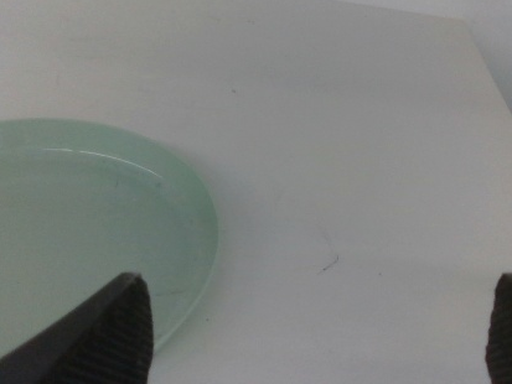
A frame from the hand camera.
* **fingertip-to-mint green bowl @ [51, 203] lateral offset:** 0.140 metres left.
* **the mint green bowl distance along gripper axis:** 0.180 metres.
